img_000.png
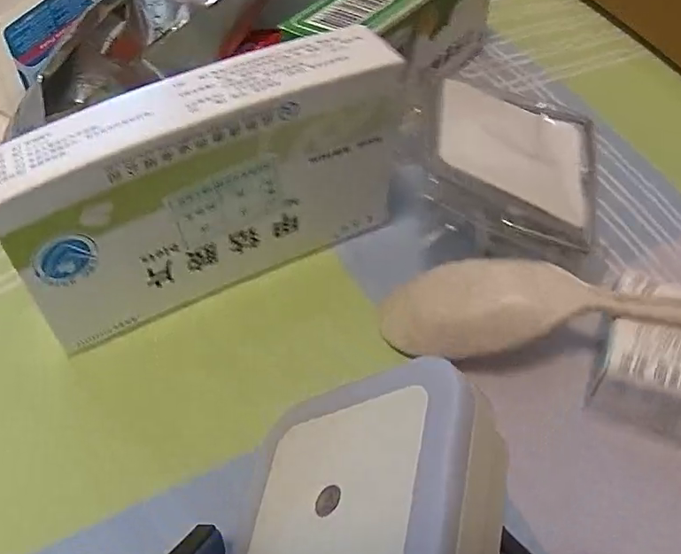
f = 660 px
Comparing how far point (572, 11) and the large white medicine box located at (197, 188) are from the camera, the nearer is the large white medicine box located at (197, 188).
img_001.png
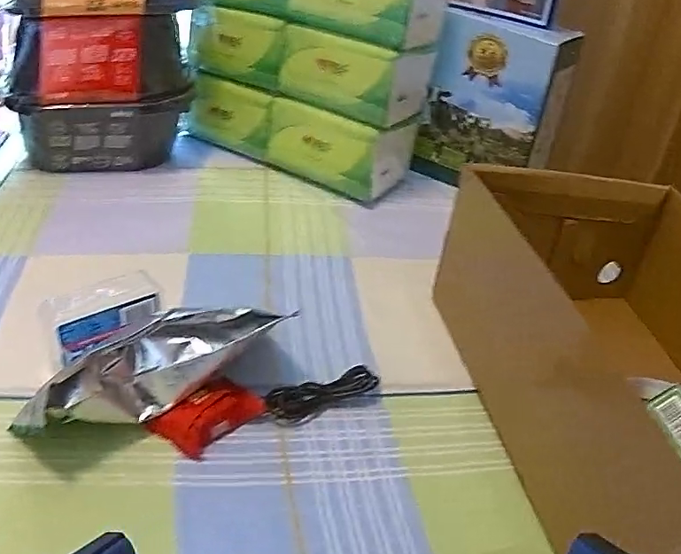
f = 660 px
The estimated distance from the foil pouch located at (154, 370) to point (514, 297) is 23.4 centimetres.
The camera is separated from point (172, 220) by 61.9 centimetres.
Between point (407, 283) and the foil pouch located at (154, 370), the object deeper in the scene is point (407, 283).
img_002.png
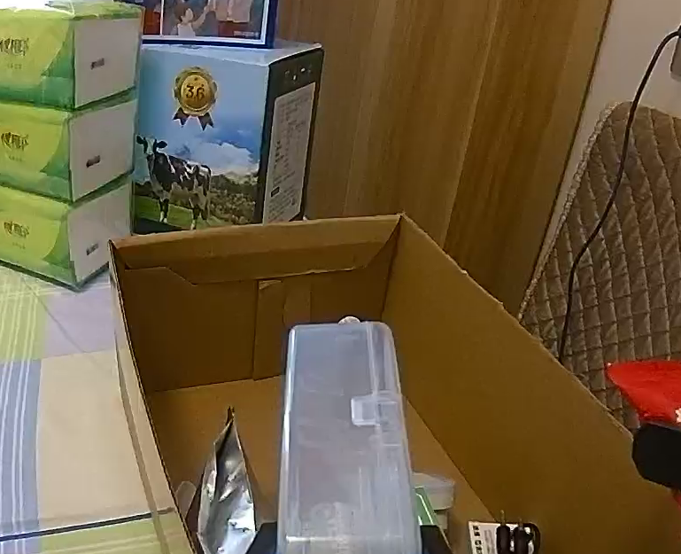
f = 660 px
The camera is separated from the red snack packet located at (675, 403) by 19.4 centimetres.
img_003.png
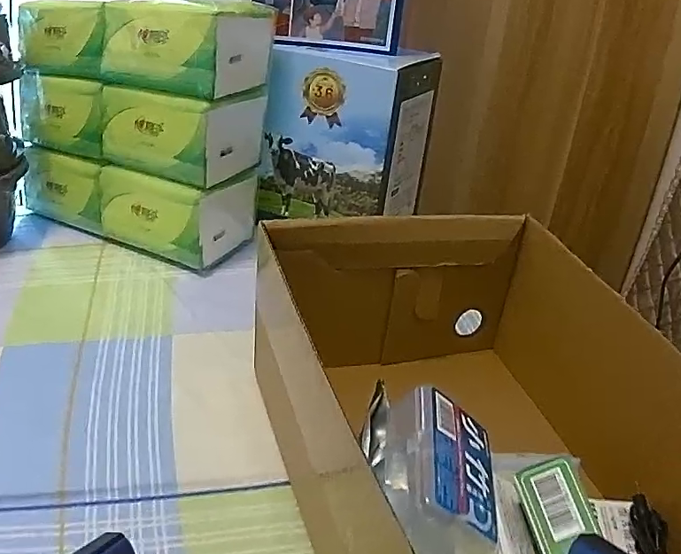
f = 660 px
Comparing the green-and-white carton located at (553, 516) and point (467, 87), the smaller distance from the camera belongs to the green-and-white carton located at (553, 516).
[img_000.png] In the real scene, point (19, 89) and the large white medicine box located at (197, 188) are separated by 13.4 centimetres, point to point.
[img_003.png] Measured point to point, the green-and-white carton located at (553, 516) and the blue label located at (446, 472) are 6.0 centimetres apart.
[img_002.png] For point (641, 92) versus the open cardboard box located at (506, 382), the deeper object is point (641, 92).
